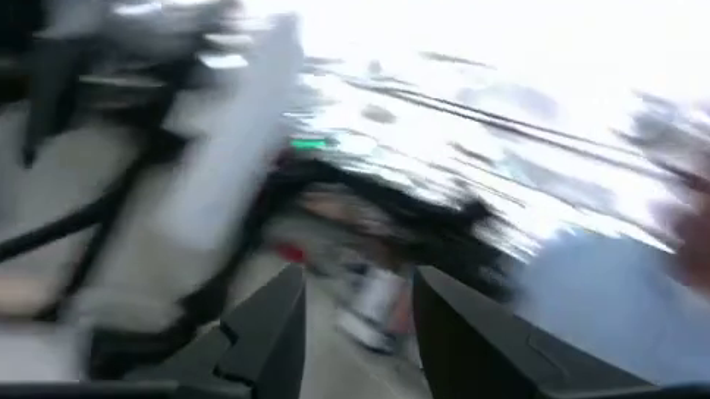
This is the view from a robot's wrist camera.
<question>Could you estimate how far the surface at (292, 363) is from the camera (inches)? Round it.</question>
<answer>3</answer>
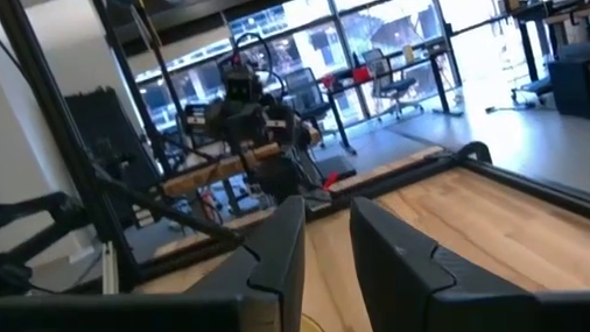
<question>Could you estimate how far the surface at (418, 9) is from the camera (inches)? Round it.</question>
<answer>179</answer>
